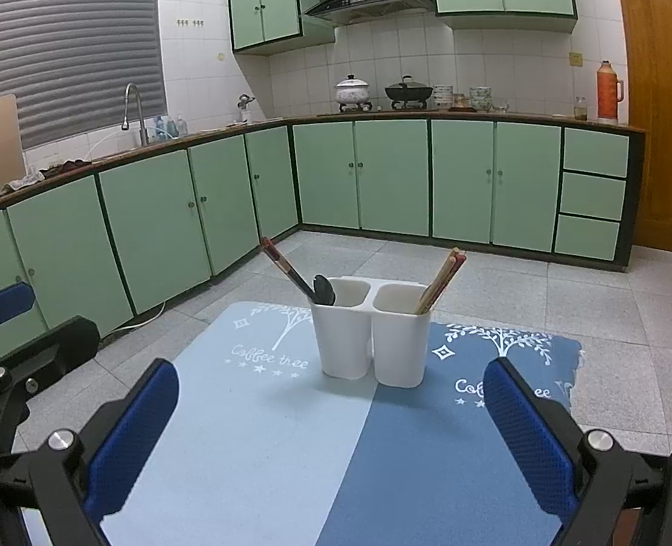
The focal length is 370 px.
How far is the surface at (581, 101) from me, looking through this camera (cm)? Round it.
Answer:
Close to 144 cm.
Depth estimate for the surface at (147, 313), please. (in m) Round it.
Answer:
The depth is 1.64 m.
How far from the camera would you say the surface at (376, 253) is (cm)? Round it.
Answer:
It's about 214 cm away.
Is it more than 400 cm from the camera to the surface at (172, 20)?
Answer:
no
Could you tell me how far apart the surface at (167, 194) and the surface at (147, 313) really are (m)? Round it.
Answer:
About 0.58 m apart.
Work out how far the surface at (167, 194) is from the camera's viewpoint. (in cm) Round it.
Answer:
Its depth is about 159 cm.
